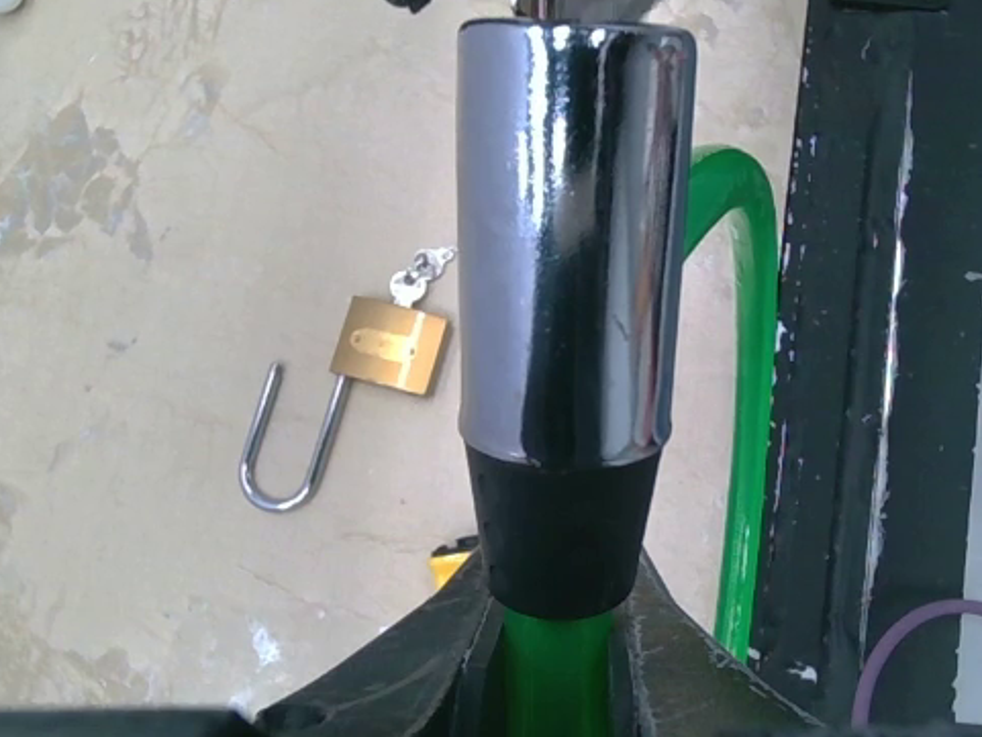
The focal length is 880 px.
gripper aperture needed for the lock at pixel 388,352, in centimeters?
5.7cm
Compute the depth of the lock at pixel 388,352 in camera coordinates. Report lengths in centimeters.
47.7cm
